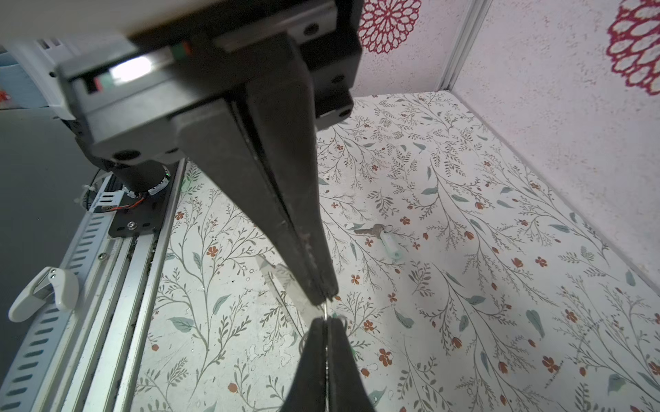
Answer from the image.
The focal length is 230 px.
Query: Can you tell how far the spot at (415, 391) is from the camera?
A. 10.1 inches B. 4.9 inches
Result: A.
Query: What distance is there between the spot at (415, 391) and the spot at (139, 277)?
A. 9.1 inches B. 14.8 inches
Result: B.
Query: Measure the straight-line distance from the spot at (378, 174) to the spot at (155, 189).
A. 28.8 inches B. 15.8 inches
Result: B.
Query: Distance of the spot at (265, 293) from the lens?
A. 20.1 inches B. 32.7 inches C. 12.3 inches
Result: C.
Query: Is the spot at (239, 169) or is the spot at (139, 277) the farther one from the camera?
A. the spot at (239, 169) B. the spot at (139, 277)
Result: B.
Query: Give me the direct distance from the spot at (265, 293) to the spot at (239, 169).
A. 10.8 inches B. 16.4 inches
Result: A.
